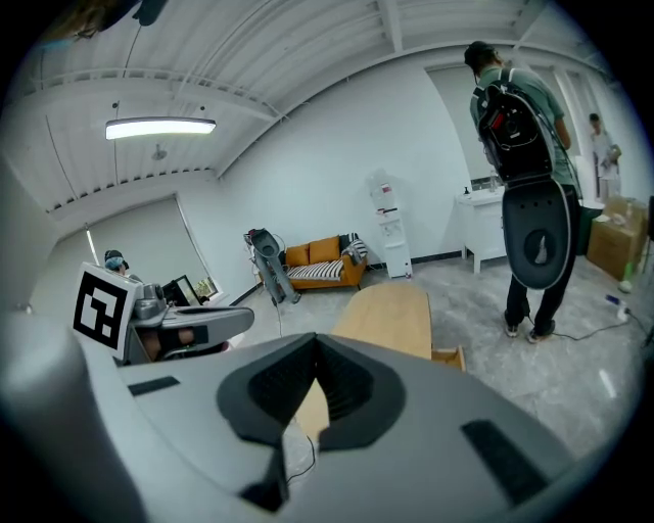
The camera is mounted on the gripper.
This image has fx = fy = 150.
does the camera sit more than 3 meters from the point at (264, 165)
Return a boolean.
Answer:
false
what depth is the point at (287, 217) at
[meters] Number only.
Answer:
2.52
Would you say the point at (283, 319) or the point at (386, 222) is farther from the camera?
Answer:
point at (283, 319)
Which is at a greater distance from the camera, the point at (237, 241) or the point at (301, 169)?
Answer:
point at (237, 241)
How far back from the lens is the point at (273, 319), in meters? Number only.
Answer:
2.01
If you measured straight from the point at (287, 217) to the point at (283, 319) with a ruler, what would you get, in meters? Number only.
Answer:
1.62
